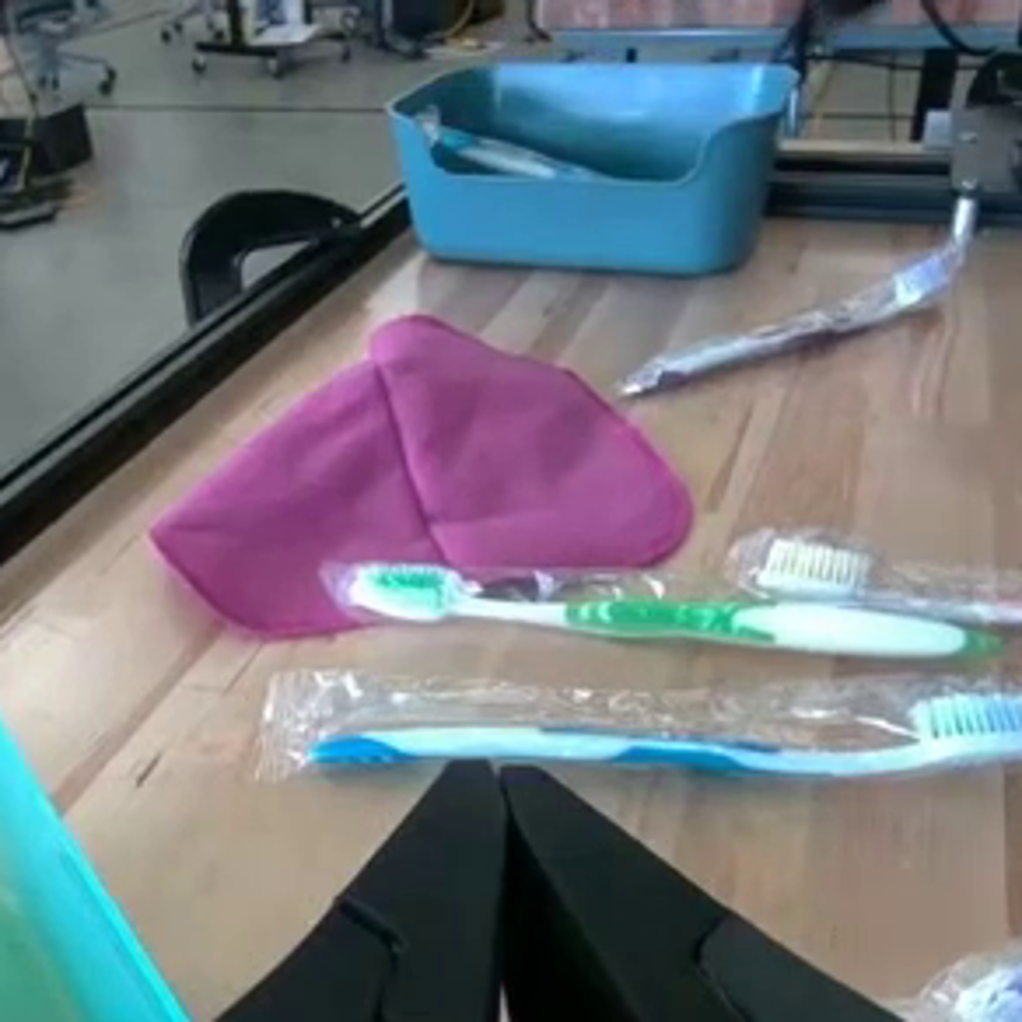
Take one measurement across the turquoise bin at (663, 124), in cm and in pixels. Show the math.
True size ≈ 18.9 cm
Edge pixels: (404, 169), (771, 169)
Size in pixels = 771 - 404 = 367 px
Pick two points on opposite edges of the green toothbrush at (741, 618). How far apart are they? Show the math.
True size ≈ 19.2 cm
Edge pixels: (340, 587), (996, 638)
Size in pixels = sqrt((996 - 340)^2 + (638 - 587)^2) = 658 px
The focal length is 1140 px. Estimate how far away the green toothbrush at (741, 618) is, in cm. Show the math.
Distance = focal length * true size / size in pixels = 1140 * 19.2 / 658 = 33.3 cm
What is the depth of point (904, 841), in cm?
26.6
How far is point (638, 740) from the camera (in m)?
0.292
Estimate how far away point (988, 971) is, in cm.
23.0
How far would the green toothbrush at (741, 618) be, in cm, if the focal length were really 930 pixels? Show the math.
Distance = focal length * true size / size in pixels = 930 * 19.2 / 658 = 27.1 cm
